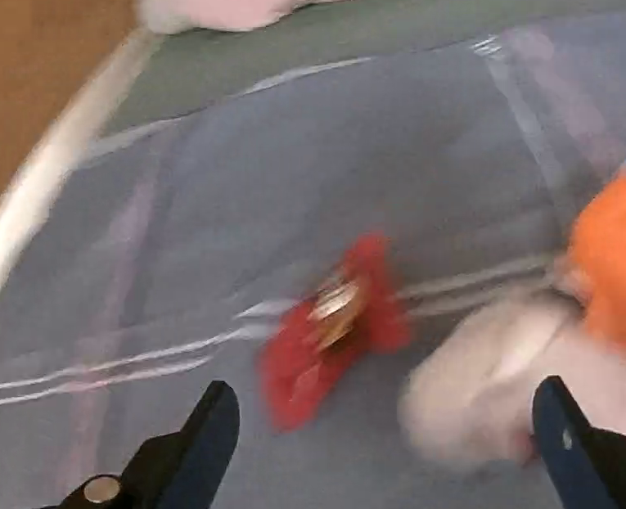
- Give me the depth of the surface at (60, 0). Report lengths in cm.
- Approximately 59.2 centimetres.
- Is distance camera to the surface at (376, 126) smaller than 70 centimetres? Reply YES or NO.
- YES.
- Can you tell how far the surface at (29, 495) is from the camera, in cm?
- Roughly 25.1 centimetres from the viewpoint.
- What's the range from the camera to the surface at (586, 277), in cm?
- The depth is 17.0 centimetres.
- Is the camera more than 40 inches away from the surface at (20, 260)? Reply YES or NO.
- NO.
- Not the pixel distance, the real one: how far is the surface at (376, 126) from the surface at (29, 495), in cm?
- About 34.0 centimetres, straight-line.
